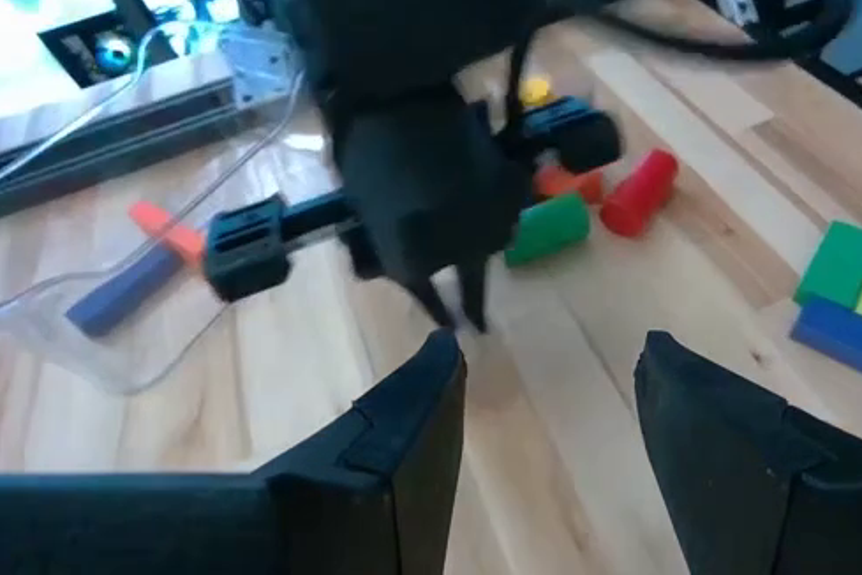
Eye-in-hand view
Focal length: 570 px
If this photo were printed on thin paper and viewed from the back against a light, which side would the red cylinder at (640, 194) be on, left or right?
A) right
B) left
B
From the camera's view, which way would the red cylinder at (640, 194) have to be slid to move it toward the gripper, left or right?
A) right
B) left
B
